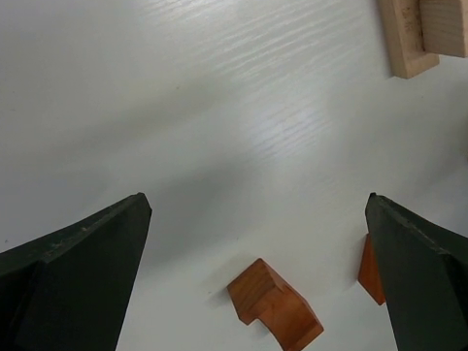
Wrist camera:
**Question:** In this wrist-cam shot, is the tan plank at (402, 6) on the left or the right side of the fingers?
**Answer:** right

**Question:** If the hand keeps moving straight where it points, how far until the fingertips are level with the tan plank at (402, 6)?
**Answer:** 111mm

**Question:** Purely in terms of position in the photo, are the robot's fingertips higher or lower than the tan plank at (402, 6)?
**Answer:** lower

